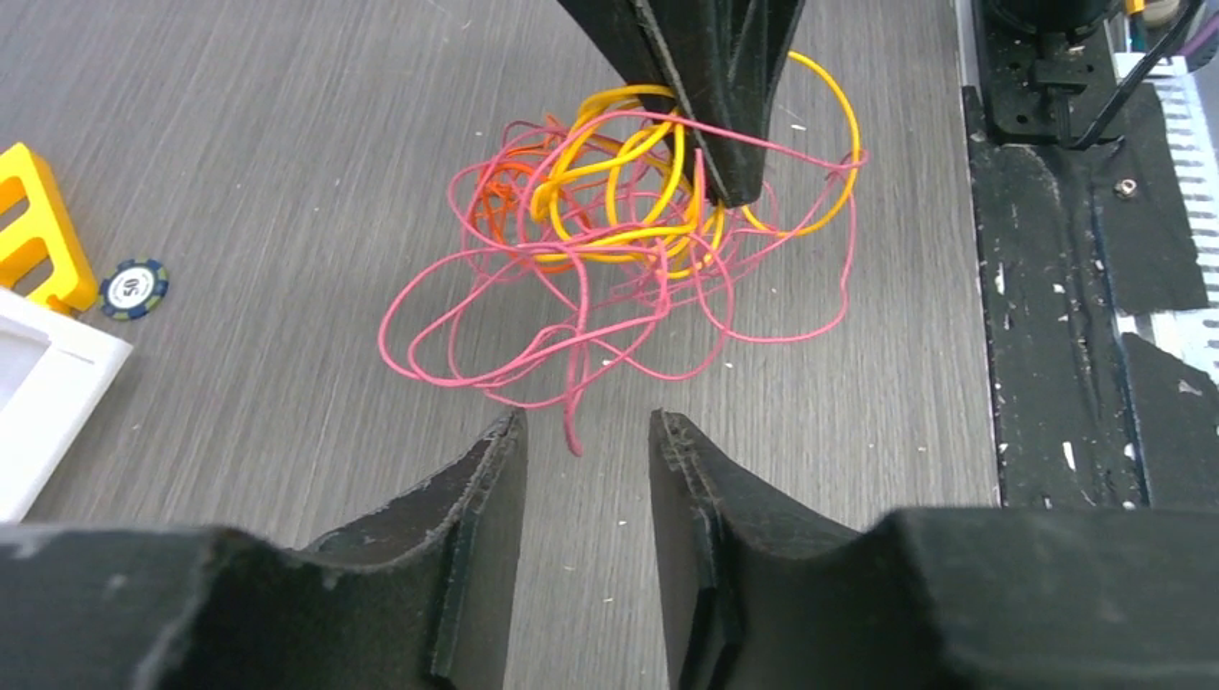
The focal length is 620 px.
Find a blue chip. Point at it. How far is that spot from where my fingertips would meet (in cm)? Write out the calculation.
Where the fingertips would meet: pixel (596, 422), depth ≈ 14.9 cm
Blue chip: pixel (132, 289), depth ≈ 35.9 cm
Forward = object depth − fingertip depth = 35.9 − 14.9 = 21.0 cm
Right of the fingertips ≈ -27.5 cm
Down from the fingertips ≈ -5.1 cm
Straight-line distance = √(forward² + right² + down²) = √(21.0² + (-27.5)² + (-5.1)²) = 35.0 cm
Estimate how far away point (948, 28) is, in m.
0.395
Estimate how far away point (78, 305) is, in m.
0.353
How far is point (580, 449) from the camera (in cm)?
30.7
